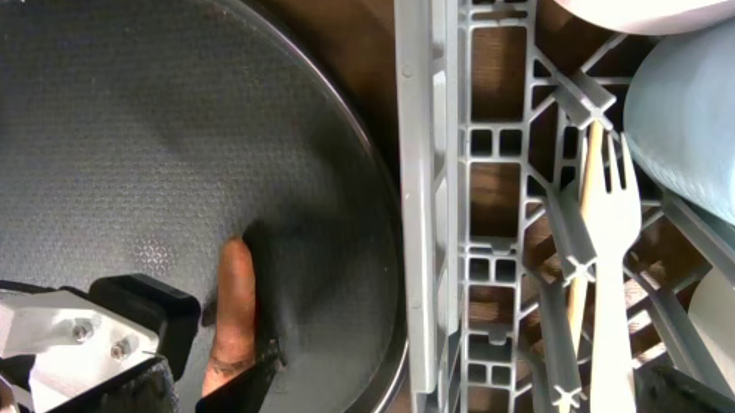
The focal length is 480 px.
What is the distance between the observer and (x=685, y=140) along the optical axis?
0.479ft

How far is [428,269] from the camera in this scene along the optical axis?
163 mm

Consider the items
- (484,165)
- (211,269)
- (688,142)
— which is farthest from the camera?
(211,269)

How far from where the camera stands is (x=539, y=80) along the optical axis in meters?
0.208

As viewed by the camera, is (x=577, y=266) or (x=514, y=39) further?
(x=514, y=39)

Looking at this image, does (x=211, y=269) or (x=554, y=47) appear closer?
(x=554, y=47)

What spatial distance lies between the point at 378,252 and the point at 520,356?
9.9cm

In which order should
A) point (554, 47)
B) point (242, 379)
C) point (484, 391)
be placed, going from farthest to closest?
point (484, 391) > point (242, 379) > point (554, 47)

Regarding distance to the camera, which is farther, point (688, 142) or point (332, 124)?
point (332, 124)

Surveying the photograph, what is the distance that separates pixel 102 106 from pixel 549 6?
0.254 m

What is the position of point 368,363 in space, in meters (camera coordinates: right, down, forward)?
(0.001, 0.101, 0.306)

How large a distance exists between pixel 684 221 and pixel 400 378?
0.178 metres

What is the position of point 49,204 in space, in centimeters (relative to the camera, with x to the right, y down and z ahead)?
(-21.1, -0.1, 33.3)

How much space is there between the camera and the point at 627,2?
0.136 m

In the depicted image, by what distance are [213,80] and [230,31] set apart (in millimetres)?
29

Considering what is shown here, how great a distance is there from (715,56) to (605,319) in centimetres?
12.8

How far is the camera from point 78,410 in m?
0.073

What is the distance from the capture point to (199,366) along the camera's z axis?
1.144 feet

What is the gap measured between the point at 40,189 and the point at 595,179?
339mm

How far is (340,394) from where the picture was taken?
32.1 cm

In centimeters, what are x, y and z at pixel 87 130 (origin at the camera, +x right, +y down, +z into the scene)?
(-17.0, -4.6, 30.4)

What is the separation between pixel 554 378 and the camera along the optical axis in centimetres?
18.0

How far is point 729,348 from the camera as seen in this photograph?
0.181m
